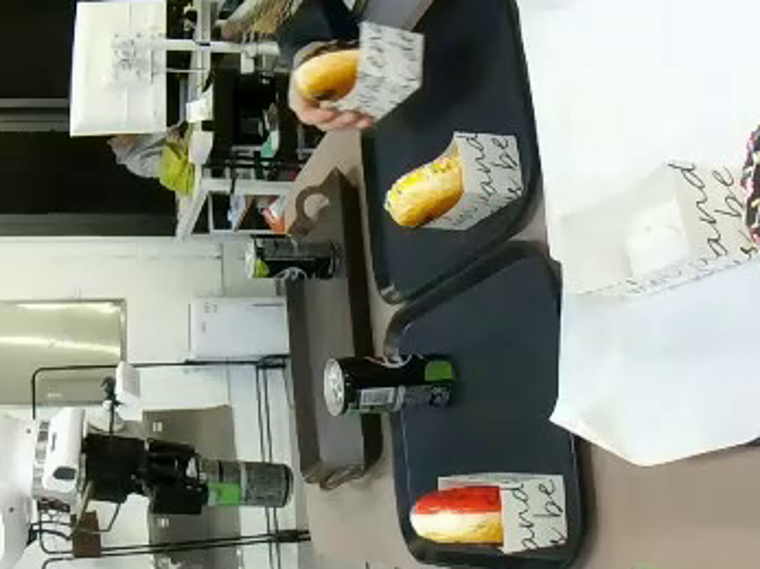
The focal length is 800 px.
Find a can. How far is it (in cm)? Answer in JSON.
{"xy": [360, 386], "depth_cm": 66.5}
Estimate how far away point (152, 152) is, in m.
2.712
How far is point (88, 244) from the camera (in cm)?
378.9
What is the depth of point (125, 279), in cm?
383.4
